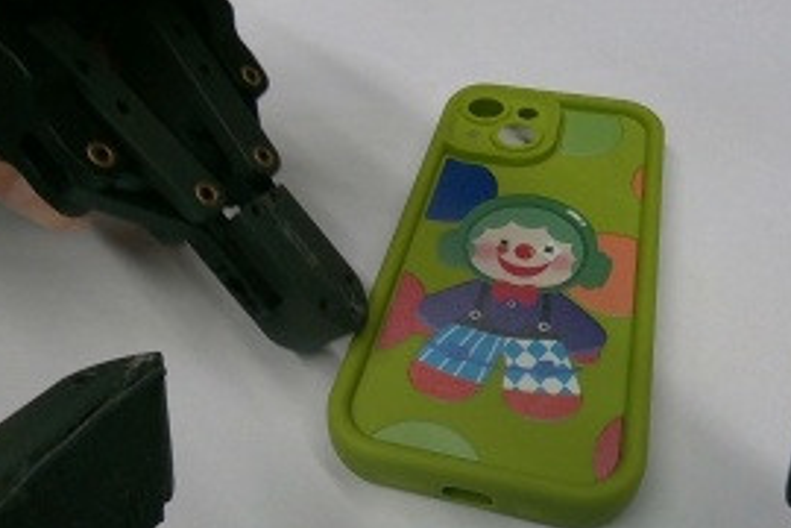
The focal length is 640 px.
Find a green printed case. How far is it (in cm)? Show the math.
Pixel: (496, 382)
Edge pixels: (377, 287), (650, 321)
Apparent span = √((650 − 377)² + (321 − 287)²) = 275 px
Real span ≈ 7.3 cm
Distance = focal length × real span ÷ apparent span = 640 × 7.3 ÷ 275 = 17.0 cm
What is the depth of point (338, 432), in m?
0.15
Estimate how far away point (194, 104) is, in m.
0.16
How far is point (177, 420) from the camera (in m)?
0.17
